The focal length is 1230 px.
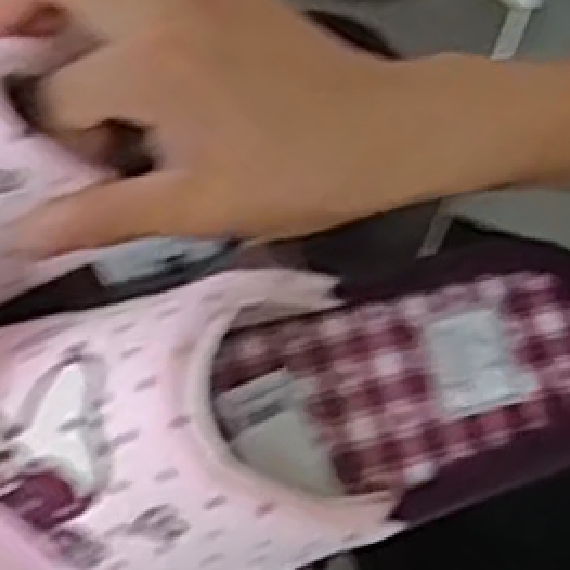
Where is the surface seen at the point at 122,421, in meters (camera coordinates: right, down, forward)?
(-0.042, 0.035, 0.335)

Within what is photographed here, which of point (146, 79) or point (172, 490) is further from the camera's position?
point (146, 79)

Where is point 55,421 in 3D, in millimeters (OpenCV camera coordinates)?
(-62, 36, 348)

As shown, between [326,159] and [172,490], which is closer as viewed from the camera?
[172,490]

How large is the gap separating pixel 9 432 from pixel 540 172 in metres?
0.178

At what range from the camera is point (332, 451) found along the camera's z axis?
1.262 feet

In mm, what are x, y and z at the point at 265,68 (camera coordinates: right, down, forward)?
(-6, -65, 370)

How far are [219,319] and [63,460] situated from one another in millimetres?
56

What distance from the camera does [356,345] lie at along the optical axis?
15.55 inches

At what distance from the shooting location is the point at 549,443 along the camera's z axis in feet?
1.248

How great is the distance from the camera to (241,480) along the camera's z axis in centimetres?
33.2

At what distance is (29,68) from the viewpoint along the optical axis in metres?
0.380

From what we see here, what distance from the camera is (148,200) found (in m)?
0.389

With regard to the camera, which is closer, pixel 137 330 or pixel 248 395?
pixel 137 330

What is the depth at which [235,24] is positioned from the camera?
371 mm

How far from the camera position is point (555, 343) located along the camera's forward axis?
38.3 centimetres

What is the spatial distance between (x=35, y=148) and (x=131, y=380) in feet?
0.269

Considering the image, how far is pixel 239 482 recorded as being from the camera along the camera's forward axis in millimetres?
332

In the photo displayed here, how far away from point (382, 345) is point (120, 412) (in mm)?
95

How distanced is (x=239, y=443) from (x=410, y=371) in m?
0.057

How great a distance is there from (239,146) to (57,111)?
5.7 centimetres
